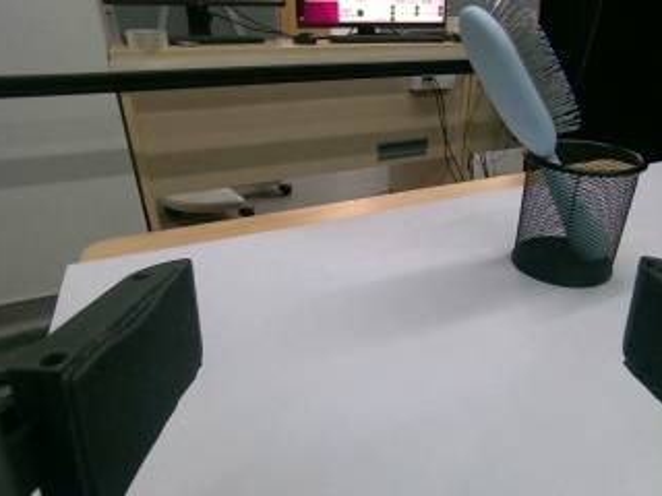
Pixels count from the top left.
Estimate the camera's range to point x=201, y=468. 217 mm
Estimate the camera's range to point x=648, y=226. 444 mm
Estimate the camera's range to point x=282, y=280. 375 mm
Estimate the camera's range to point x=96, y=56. 1203 mm
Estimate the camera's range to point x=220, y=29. 1762 mm
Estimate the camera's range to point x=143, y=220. 1419 mm
